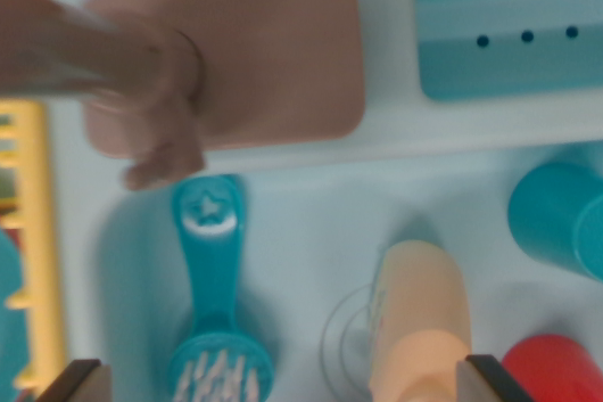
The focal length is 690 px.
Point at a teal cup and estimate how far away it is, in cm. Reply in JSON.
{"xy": [575, 220], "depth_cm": 22.6}
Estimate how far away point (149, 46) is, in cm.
15.6
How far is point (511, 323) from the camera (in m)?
0.28
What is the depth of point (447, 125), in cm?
21.5
